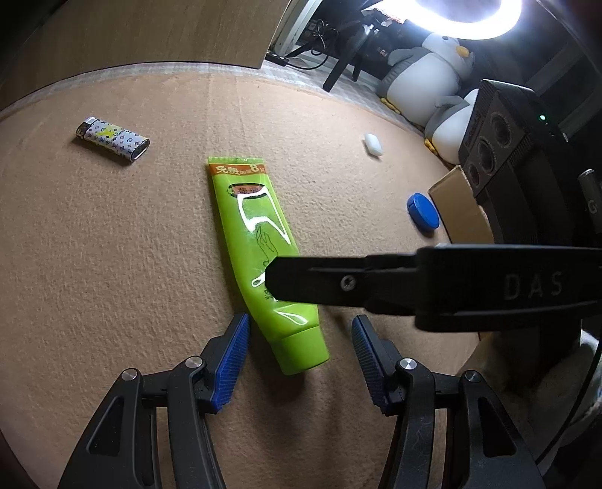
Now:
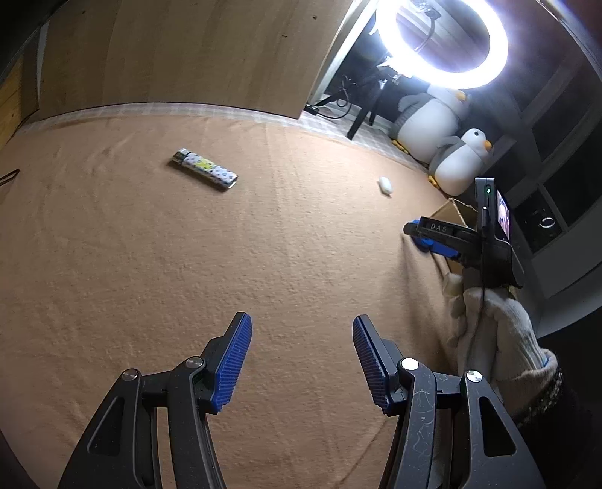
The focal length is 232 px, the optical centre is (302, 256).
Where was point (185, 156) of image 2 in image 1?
[89, 126]
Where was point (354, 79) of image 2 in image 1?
[332, 24]
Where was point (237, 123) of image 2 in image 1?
[173, 76]
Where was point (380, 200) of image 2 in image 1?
[367, 163]
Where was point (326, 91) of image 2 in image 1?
[298, 41]
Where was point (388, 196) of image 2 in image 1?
[377, 158]
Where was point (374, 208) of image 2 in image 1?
[358, 174]
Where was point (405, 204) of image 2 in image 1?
[400, 168]
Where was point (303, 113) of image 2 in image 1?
[266, 62]
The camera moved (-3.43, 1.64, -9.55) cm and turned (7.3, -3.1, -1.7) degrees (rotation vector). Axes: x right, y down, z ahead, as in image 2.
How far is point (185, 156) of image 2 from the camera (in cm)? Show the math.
Match in image 1: (89, 126)
Lens distortion: too large to triangulate
Depth by eye ≈ 22.5 cm
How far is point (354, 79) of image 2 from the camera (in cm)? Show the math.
Match in image 1: (332, 24)
Lens distortion: too large to triangulate
Depth by eye ≈ 40.6 cm
